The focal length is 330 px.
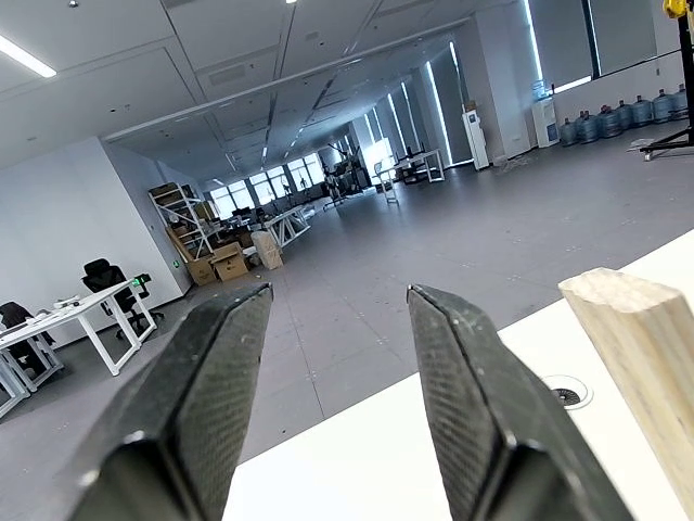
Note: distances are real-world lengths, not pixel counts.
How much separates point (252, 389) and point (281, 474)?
0.382 m

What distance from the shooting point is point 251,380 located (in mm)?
83

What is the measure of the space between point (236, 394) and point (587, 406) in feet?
1.305

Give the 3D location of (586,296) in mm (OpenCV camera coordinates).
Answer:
(93, 8, 128)

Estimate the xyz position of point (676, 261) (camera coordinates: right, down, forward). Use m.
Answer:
(0.512, -0.025, 0.507)

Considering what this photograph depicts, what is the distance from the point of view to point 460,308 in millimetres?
74

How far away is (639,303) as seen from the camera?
0.113 metres

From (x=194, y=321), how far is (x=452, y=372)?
5.4 cm

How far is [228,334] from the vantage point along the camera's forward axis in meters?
0.070

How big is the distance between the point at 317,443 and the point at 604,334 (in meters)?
0.383

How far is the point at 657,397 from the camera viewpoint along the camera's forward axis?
11.4cm

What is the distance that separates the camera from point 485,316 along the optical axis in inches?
2.81

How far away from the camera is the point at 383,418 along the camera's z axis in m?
0.423

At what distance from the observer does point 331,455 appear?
39.9 cm

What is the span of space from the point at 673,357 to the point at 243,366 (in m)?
0.139

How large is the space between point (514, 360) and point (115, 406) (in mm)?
70

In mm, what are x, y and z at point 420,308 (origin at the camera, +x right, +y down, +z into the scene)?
(20, 8, 86)

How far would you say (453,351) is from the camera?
0.215 ft
